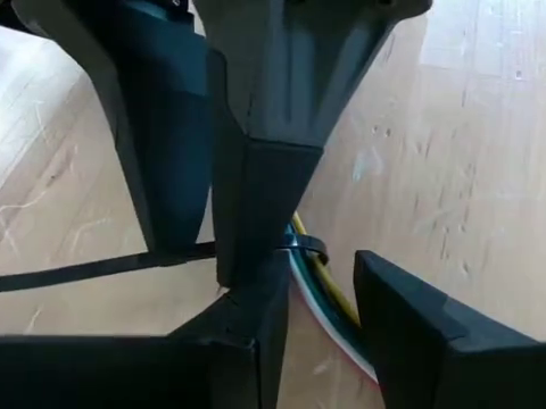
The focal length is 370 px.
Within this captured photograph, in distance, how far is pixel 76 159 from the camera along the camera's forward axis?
0.14m

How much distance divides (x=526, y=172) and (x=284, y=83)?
96 millimetres

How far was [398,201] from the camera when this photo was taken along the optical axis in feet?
0.39

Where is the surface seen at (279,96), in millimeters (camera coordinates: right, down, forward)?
(1, -20, 67)

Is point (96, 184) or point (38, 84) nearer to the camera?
point (96, 184)

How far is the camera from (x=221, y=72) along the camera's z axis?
67 mm

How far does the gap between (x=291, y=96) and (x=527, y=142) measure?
9.8 cm

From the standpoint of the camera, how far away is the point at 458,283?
0.11m

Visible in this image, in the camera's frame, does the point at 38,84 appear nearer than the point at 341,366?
No

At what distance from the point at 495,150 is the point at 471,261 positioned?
0.04 meters

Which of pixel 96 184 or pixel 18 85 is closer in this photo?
pixel 96 184

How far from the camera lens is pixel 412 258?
0.364 feet

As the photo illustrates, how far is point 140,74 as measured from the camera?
93 millimetres

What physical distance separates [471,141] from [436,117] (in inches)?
0.58

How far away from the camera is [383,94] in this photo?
137mm

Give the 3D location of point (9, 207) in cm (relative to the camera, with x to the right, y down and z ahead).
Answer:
(-9.7, 0.1, 13.7)

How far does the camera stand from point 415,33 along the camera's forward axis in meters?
0.15
